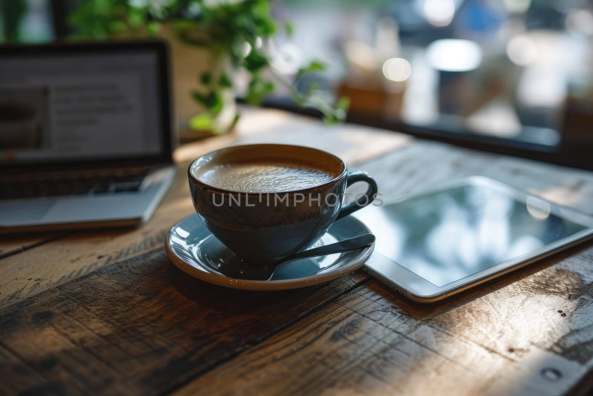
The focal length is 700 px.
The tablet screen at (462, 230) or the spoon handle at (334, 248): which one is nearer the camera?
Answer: The spoon handle
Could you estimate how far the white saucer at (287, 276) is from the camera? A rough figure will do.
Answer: About 47 centimeters
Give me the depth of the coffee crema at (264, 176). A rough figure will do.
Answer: About 51 centimeters
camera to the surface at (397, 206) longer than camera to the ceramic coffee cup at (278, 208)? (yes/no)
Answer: Yes
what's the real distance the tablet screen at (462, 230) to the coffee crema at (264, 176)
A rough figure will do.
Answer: About 17 centimeters
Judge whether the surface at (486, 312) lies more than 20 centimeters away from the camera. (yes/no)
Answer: Yes
